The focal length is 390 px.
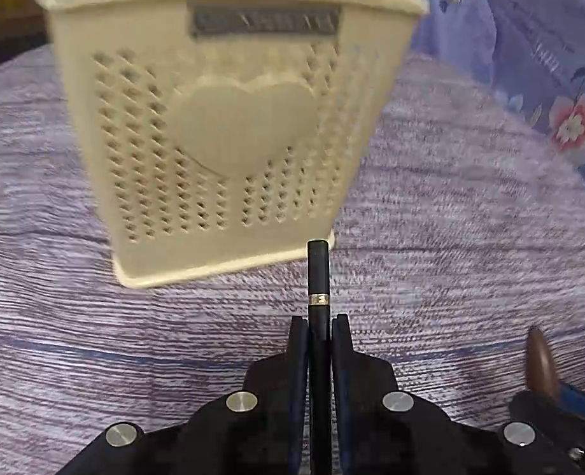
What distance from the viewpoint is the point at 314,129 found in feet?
0.527

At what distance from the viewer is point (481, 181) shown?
1.038 ft

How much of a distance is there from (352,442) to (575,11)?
0.891 meters

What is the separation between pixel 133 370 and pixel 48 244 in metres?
0.102

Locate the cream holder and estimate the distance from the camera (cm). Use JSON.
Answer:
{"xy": [230, 131], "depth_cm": 14.6}

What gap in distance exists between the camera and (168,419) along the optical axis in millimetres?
160

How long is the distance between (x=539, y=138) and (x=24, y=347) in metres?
0.531

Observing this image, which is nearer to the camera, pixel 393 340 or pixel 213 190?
pixel 213 190

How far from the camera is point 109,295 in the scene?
0.196m

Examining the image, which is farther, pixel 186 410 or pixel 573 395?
pixel 186 410

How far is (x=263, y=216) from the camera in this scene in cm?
20.0

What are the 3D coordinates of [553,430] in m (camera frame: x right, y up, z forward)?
(0.097, -0.075, 0.110)

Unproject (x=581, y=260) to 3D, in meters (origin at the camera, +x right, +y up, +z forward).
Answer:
(0.249, -0.021, 0.270)

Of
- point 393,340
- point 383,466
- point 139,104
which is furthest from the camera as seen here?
point 393,340

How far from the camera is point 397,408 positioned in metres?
0.076

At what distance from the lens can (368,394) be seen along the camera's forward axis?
0.085m

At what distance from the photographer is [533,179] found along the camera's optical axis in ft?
1.101

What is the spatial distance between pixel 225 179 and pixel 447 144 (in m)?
0.260
